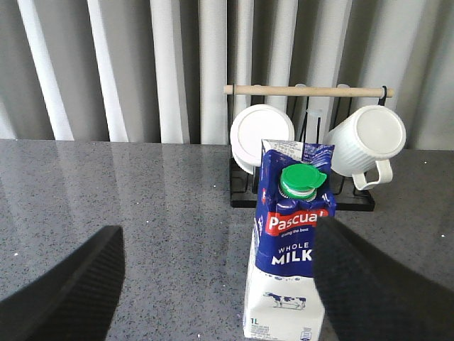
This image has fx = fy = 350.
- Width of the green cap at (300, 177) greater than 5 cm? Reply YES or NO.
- NO
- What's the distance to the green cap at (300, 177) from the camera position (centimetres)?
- It's roughly 27.7 cm from the lens.
